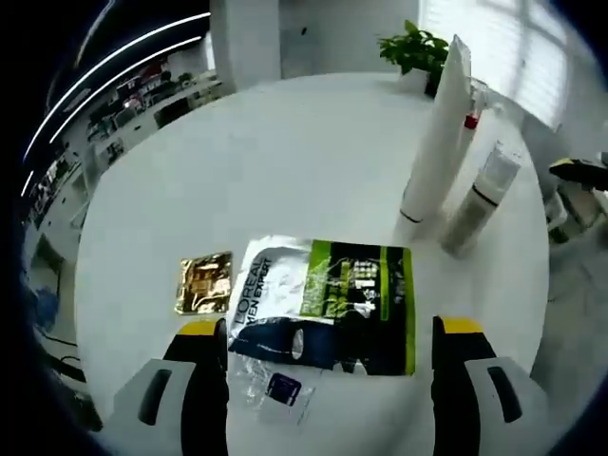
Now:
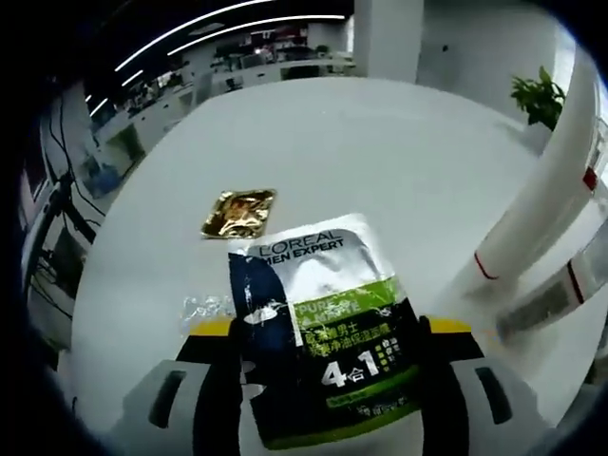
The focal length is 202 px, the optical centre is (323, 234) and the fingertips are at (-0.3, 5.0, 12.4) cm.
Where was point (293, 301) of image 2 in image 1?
[296, 314]
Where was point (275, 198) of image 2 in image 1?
[231, 260]
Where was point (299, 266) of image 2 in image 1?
[269, 298]
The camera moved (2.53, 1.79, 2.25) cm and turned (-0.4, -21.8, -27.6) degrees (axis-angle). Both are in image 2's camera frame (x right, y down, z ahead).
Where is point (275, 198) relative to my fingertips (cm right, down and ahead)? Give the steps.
Match in image 1: (231, 260)
Lens distortion: too large to triangulate
Estimated depth ≈ 19.6 cm
Right of the camera ≈ -4.9 cm
Down from the camera ≈ -3.6 cm
From the fingertips = (right, down, depth) − fingertips = (-4.9, -3.6, 19.6) − (-0.3, 5.0, 12.4) = (-4.6, -8.6, 7.2) cm
Would closing now pinch that exact spot? no
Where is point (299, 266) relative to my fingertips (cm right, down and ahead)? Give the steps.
Match in image 1: (269, 298)
Lens distortion: too large to triangulate
Estimated depth ≈ 14.6 cm
Right of the camera = (x − centre x) × depth ÷ focal length = (299 − 323) × 14.6 ÷ 202 = -1.7 cm
Down from the camera = (y − centre y) × depth ÷ focal length = (266 − 234) × 14.6 ÷ 202 = 2.3 cm
From the fingertips = (right, down, depth) − fingertips = (-1.7, 2.3, 14.6) − (-0.3, 5.0, 12.4) = (-1.4, -2.7, 2.2) cm
Would closing now pinch that exact spot? no
